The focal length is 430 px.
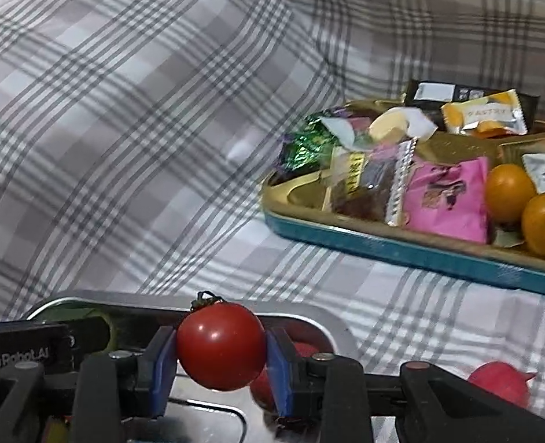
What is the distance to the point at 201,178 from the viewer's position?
386mm

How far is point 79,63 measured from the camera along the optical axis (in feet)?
1.114

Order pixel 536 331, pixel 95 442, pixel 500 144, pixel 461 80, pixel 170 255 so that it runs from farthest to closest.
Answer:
pixel 461 80
pixel 170 255
pixel 500 144
pixel 536 331
pixel 95 442

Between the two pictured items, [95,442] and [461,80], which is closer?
[95,442]

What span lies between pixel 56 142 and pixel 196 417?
241 millimetres

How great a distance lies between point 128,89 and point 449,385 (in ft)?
1.142

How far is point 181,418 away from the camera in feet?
0.758

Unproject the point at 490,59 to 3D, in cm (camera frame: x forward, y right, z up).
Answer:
(37.5, 22.4, 16.3)

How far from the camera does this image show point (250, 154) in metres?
0.406

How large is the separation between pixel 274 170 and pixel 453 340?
0.693 ft

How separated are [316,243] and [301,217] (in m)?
0.024

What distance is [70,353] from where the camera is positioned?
0.150 m

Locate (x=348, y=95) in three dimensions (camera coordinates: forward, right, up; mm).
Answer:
(471, 87, 142)

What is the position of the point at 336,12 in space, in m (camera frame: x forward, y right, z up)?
(0.440, 0.076, 0.233)

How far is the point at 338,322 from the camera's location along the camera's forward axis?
0.227 meters

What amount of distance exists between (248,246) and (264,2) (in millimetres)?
273

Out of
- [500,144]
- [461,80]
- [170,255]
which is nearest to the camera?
[500,144]

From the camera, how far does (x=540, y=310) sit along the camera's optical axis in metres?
0.225

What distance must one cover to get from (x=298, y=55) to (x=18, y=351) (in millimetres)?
406

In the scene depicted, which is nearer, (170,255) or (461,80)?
(170,255)

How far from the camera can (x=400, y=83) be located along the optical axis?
436mm

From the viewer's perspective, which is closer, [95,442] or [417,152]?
[95,442]

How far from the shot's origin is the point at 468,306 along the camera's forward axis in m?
0.246
